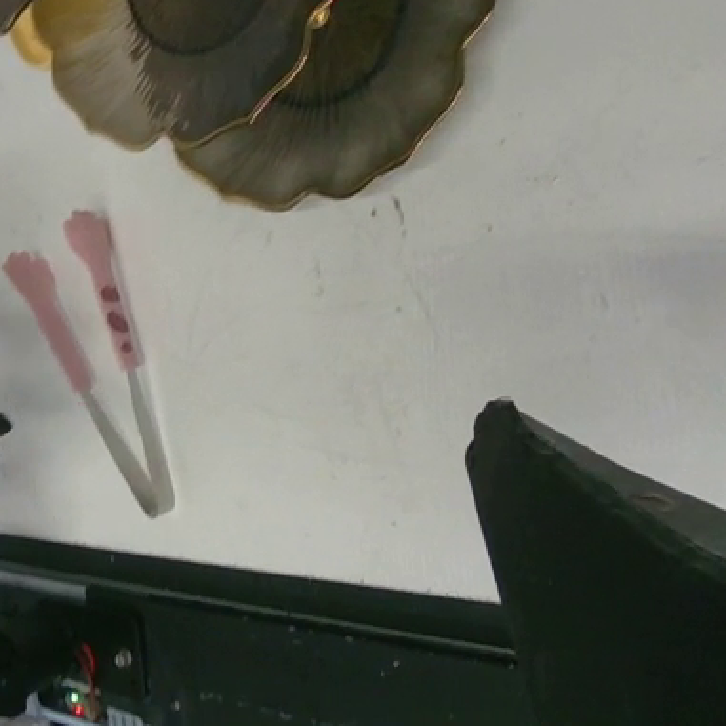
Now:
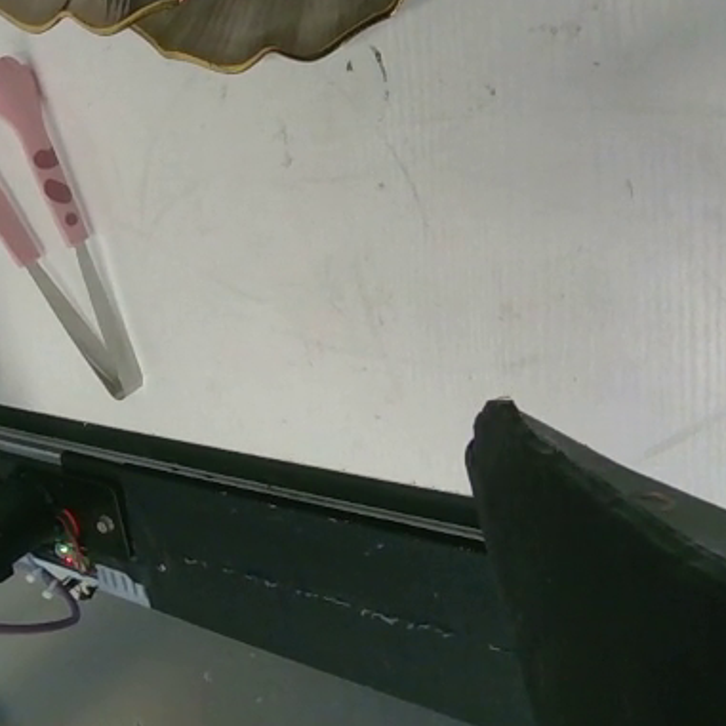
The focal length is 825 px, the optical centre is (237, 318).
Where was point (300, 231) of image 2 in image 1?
[328, 352]
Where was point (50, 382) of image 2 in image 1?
[87, 508]
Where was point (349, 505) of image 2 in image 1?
[366, 623]
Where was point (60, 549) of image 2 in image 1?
[70, 697]
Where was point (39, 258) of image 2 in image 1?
[92, 388]
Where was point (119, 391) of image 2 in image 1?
[152, 510]
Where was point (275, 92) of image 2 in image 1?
[312, 235]
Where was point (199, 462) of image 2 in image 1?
[222, 586]
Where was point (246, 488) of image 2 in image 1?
[267, 611]
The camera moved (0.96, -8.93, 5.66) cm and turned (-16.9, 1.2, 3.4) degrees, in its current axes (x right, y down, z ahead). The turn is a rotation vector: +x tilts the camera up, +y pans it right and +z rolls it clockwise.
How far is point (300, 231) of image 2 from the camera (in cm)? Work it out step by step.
In image 1: (328, 352)
Lens distortion: small
Corrected for the turn = (328, 352) rotated by (16.9, -1.2, -3.4) degrees = (308, 99)
Parallax in y = 99 - 231 = -132 px
Pixels from centre = 99 - 318 = -219 px
Depth = (focal length · move down - pixels from centre · move ahead) / parallax = (825 · (-8.93) - (-219) · 5.66) / (-132) = (-7367.25 - (-1239.54)) / (-132) = -6127.71 / (-132) = 46.4 cm
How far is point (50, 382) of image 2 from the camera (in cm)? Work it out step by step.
In image 1: (87, 508)
Lens distortion: small
Corrected for the turn = (87, 508) rotated by (16.9, -1.2, -3.4) degrees = (77, 271)
Parallax in y = 271 - 382 = -111 px
Pixels from centre = 271 - 318 = -47 px
Depth = (focal length · move down - pixels from centre · move ahead) / parallax = (825 · (-8.93) - (-47) · 5.66) / (-111) = (-7367.25 - (-266.02)) / (-111) = -7101.23 / (-111) = 64.0 cm
